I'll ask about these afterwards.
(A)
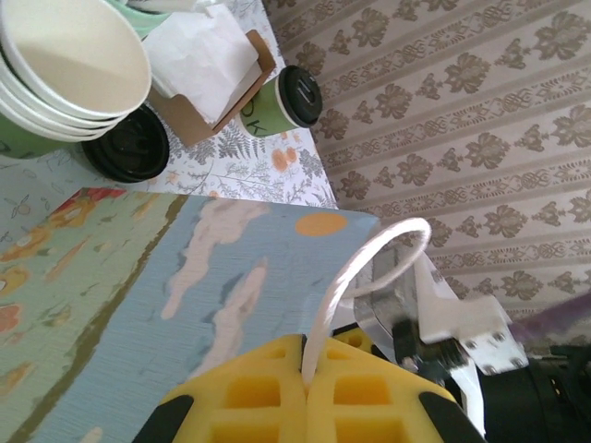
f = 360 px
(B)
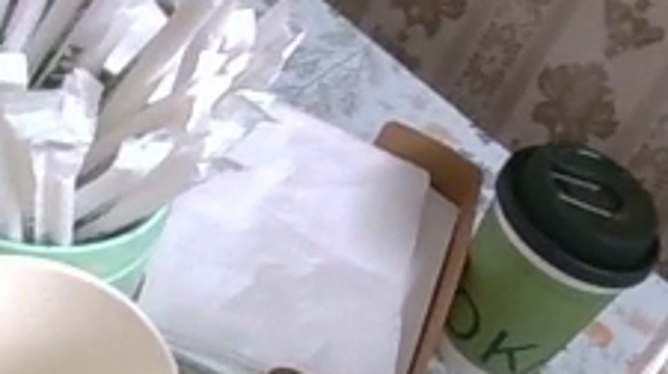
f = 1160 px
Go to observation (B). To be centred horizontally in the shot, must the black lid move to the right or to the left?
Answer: left
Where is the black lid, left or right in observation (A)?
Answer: left
